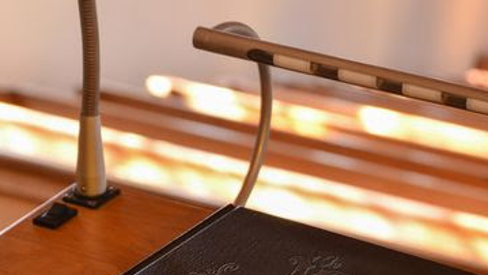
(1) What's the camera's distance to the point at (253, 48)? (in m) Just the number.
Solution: 1.75
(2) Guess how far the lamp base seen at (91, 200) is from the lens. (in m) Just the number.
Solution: 1.80
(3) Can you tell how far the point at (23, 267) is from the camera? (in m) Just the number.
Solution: 1.69
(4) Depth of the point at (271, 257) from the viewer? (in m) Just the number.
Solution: 1.64
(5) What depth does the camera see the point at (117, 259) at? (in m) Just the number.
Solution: 1.71
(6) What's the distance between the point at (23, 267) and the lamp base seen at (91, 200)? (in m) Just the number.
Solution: 0.13
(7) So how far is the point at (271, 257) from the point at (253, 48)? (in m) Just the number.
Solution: 0.21
